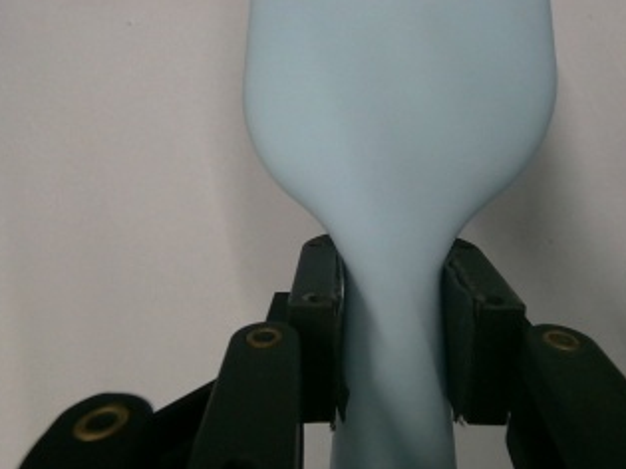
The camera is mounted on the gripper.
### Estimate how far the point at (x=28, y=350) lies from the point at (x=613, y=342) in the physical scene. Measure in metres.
0.192 m

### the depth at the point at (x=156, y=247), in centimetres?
15.4 cm

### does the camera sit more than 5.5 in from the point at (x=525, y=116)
no

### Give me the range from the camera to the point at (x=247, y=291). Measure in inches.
5.8 in

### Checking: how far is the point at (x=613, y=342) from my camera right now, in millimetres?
132 mm

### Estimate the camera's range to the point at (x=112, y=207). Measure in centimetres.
16.0 cm

